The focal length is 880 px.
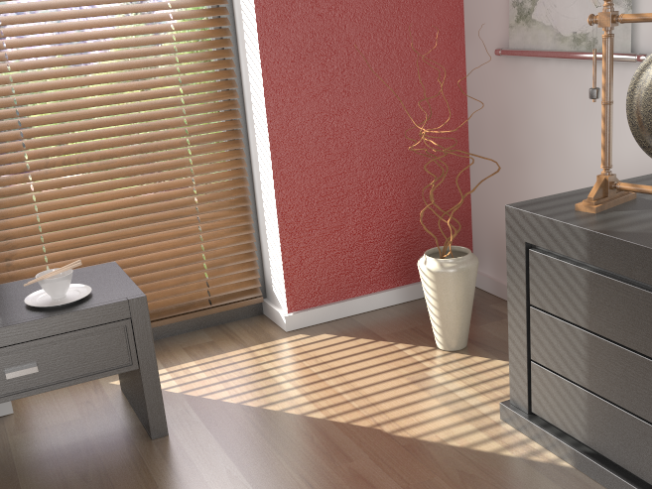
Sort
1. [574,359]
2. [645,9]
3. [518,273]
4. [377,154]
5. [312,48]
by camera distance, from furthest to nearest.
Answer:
1. [377,154]
2. [312,48]
3. [645,9]
4. [518,273]
5. [574,359]

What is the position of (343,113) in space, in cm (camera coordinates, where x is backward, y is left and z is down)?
(-310, -6, -46)

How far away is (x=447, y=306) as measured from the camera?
280 centimetres

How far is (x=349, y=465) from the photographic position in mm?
2237

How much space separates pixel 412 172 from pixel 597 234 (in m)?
1.38

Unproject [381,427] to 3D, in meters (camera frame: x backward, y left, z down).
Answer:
(-2.42, -0.15, 0.51)

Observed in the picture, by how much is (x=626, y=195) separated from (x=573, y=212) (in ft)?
0.52

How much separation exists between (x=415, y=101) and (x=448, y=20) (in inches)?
12.2

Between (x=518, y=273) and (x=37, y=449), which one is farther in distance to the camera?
(x=37, y=449)

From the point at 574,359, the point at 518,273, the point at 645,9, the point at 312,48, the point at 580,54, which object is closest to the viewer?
the point at 574,359

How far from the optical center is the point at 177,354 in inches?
120

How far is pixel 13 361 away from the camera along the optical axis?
2.26 metres

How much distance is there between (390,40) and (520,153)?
1.98 ft

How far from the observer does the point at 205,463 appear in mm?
2309

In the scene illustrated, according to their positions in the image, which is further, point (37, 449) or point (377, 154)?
point (377, 154)

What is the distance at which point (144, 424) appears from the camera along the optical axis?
8.27ft

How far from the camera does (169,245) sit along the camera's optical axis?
10.2 ft

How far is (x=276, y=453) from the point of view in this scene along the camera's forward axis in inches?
91.7

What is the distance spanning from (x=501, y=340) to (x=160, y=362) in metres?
1.16

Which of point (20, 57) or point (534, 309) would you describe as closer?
point (534, 309)

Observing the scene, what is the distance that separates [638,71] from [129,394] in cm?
169

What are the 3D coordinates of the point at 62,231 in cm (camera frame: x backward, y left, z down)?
(-296, 89, -4)

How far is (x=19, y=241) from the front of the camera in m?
2.90
